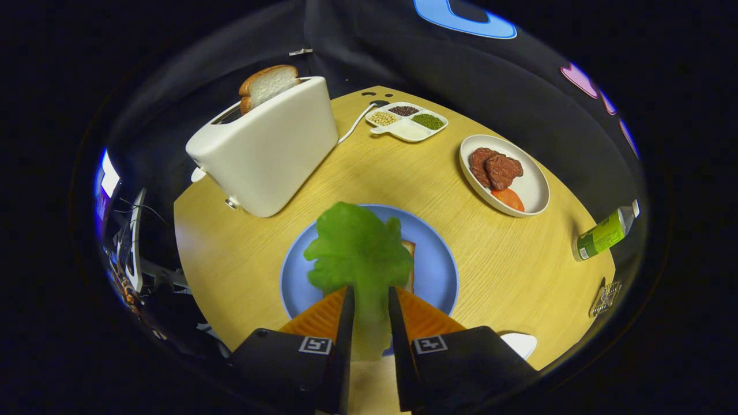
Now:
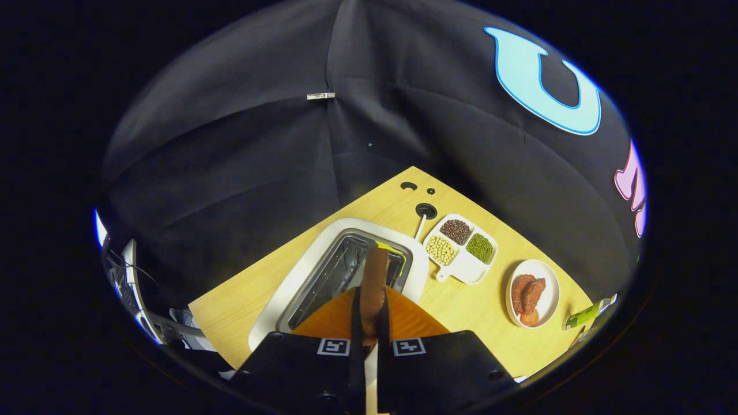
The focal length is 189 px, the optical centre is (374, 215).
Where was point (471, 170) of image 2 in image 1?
[426, 79]
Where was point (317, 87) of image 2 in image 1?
[296, 46]
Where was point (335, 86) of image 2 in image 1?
[312, 44]
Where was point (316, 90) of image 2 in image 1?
[295, 49]
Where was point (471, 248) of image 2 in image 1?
[416, 120]
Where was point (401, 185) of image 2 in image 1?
[362, 94]
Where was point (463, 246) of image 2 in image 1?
[407, 117]
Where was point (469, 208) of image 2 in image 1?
[424, 103]
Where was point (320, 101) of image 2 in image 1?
[300, 56]
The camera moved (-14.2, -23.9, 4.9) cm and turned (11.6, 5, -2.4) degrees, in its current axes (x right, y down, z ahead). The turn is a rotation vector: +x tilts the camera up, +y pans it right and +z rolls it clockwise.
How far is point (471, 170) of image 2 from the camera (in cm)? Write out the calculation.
Same point in image 1: (426, 79)
Lens distortion: too large to triangulate
Depth: about 48.4 cm
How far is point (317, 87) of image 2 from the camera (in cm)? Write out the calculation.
Same point in image 1: (296, 46)
Lens distortion: too large to triangulate
Depth: about 49.2 cm
